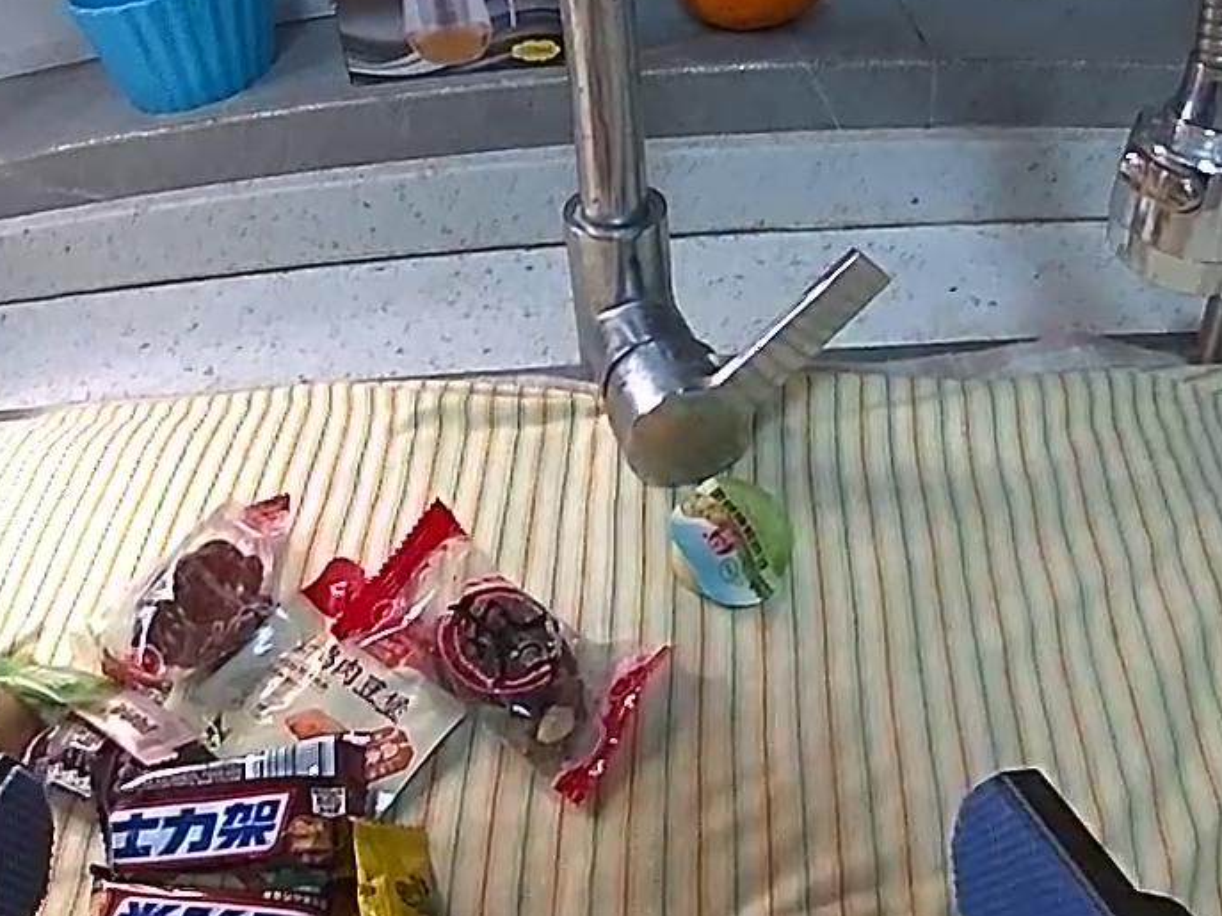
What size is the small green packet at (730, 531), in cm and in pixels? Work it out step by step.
Real span ~ 4.1 cm
Edge pixels: (714, 480), (754, 606)
Span in the image = sqrt((754 - 714)**2 + (606 - 480)**2) = 132 px
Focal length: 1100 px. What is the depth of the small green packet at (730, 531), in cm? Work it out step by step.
Depth = focal length * real span / span in the image = 1100 * 4.1 / 132 = 34.2 cm
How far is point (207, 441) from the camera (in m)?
0.418
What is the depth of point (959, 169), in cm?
47.9
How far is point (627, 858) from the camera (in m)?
0.271
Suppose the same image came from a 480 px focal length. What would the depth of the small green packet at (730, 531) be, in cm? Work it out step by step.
Depth = focal length * real span / span in the image = 480 * 4.1 / 132 = 14.9 cm
